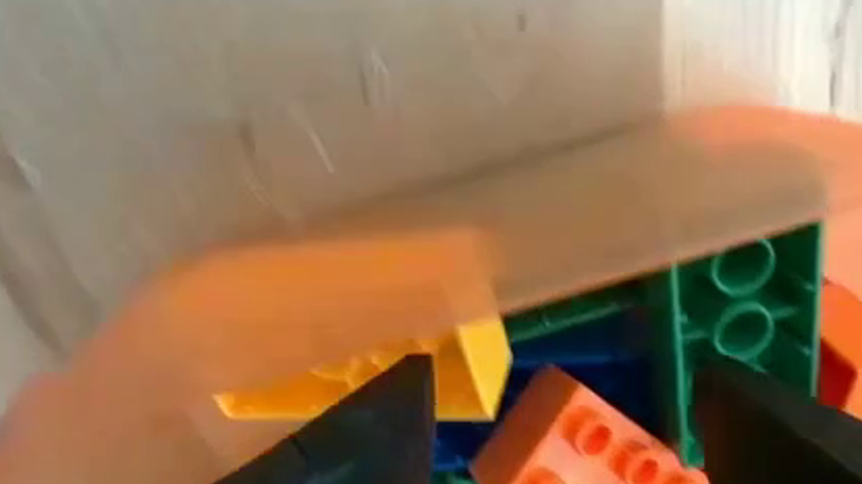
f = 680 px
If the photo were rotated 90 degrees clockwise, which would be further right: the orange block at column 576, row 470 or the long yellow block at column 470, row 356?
the long yellow block

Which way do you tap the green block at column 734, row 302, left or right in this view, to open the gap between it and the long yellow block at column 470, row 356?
right

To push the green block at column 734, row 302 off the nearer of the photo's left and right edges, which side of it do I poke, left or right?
left

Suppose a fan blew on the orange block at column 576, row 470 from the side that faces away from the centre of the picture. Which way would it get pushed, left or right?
left

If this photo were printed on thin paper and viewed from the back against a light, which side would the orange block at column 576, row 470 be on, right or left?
left

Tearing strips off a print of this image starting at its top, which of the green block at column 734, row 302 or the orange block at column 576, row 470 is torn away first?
the green block

